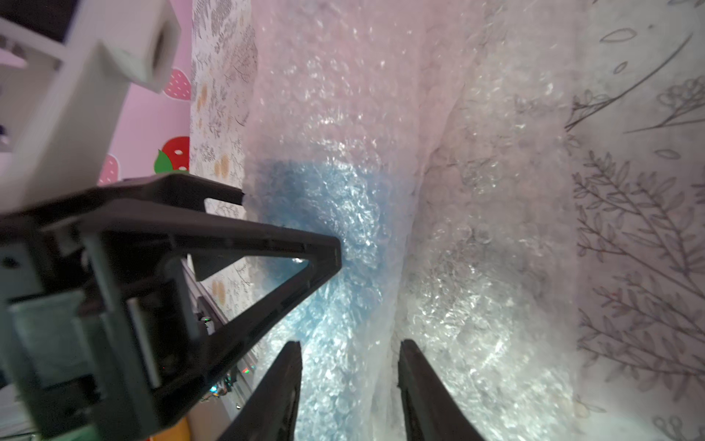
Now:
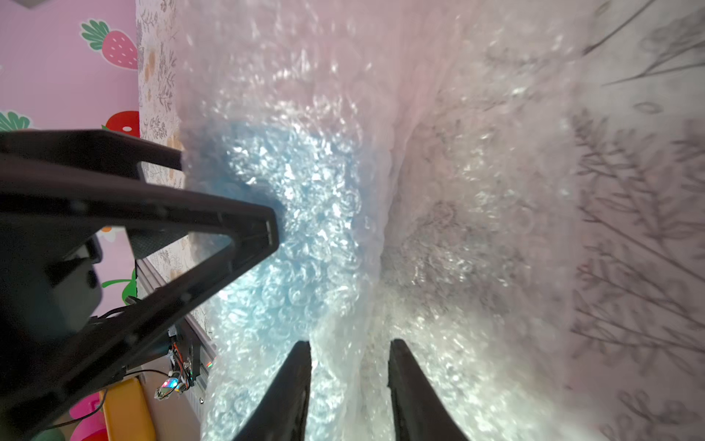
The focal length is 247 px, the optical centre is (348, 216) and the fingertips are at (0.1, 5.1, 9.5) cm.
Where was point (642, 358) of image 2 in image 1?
[674, 384]
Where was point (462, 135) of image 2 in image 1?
[473, 163]
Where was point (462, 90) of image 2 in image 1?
[473, 127]
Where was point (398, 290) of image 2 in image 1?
[423, 300]
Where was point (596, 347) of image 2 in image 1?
[628, 372]
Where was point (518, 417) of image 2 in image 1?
[540, 413]
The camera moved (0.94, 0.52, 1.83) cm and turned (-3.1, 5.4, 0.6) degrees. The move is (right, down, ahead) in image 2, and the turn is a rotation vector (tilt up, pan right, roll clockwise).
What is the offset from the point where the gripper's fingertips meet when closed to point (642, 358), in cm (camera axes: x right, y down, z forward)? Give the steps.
Match in image 1: (674, 384)
Lens distortion: small
Without the rotation = (674, 384) rotated by (3.1, -5.4, -0.6) degrees = (610, 346)
Shift in x = 610 - 642 = -32 px
Pixels from centre = 610 - 348 = 262 px
Depth = (focal length · move right - pixels from centre · move ahead) / shift = (247 · 0.94 - 262 · 1.83) / (-32) = (232.18 - 479.46) / (-32) = -247.28 / (-32) = 7.7 cm
Right of the camera ≈ 9.2 cm
Down from the camera ≈ 4.2 cm
From the fingertips = (right, down, depth) - fingertips = (9.2, 4.2, 7.7) - (0.1, 5.1, 9.5) = (9.1, -0.9, -1.8) cm
If I closed now, would that point be between the fingertips? no
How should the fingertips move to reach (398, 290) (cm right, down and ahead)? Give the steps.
Match in image 1: (423, 300)
Lens distortion: small
Without the rotation = (423, 300) rotated by (3.1, -5.4, -0.6) degrees = (398, 283)
Shift in y = 283 - 290 = -7 px, too small to triangulate
Estimated depth ≈ 13.7 cm
Right of the camera ≈ 2.8 cm
Down from the camera ≈ 3.9 cm
From the fingertips = (right, down, depth) - fingertips = (2.8, 3.9, 13.7) - (0.1, 5.1, 9.5) = (2.7, -1.2, 4.2) cm
If I closed now, would that point be between the fingertips? no
